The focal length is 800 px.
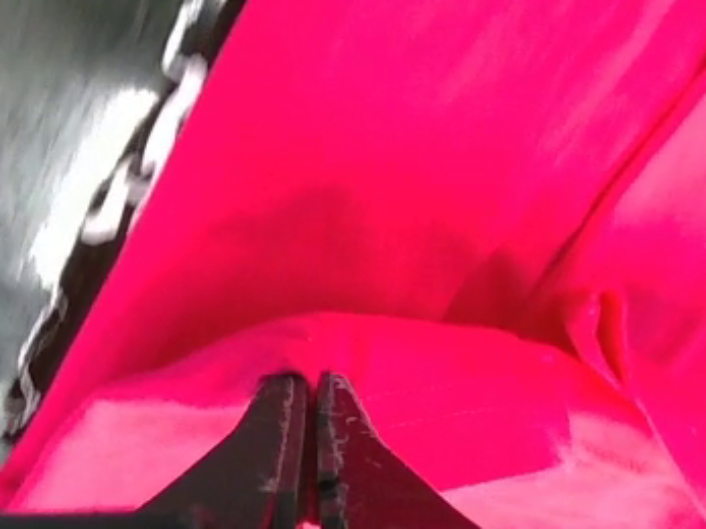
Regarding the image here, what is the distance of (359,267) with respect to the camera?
0.23m

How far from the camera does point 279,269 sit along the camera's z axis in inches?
8.83

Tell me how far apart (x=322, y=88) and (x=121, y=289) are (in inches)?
3.00

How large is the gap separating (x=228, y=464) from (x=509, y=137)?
0.486 feet

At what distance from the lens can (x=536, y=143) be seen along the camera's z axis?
0.22 metres

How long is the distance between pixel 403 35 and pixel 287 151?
0.04 metres

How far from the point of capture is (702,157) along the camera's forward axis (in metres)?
0.24

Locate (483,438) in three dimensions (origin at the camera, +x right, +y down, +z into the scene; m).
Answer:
(0.033, 0.044, 0.200)

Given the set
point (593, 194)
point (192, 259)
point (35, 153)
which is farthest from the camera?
point (593, 194)

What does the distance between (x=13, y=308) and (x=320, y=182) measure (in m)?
0.09

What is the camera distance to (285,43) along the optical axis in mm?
188

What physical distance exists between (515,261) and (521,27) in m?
0.07

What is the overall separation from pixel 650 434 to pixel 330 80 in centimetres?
12.9

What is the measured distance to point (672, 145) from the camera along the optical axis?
0.768 feet

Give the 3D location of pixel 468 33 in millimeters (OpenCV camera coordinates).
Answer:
(28, -57, 198)

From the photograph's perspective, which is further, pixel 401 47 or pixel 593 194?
pixel 593 194

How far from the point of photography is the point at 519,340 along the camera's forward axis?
0.24 meters

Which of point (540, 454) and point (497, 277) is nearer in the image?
point (540, 454)

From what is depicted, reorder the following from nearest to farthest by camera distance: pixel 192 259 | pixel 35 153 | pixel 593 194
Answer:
1. pixel 35 153
2. pixel 192 259
3. pixel 593 194

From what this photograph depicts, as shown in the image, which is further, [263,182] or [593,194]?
[593,194]

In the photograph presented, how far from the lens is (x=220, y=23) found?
0.602 feet

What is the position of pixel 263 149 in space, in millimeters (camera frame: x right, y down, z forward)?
(-23, -29, 201)

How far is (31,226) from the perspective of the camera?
199mm
